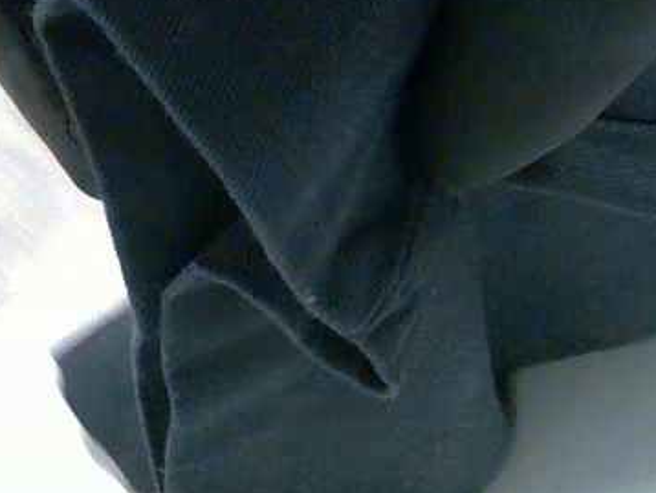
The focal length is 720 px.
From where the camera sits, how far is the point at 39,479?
464mm

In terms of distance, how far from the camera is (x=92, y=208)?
0.620m

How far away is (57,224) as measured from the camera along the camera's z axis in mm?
605

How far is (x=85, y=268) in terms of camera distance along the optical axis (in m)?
0.628
